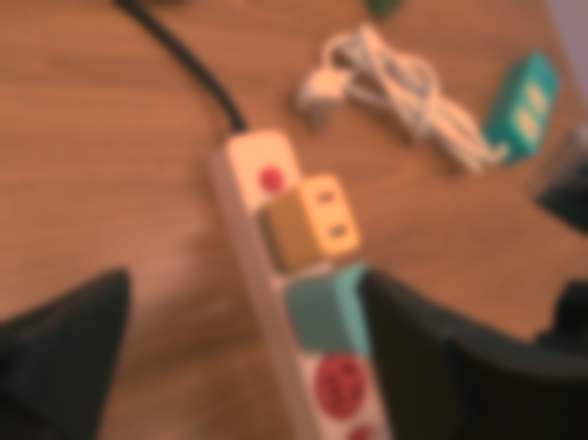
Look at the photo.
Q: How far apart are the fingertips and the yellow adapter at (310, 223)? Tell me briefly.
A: Something like 6.8 centimetres.
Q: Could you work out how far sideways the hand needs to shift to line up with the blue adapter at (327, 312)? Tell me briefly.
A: Best guess: 3.7 centimetres right.
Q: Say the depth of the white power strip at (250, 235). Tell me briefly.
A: 24.9 centimetres.
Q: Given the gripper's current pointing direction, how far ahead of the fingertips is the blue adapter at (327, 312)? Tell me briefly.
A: It's 2.0 centimetres.
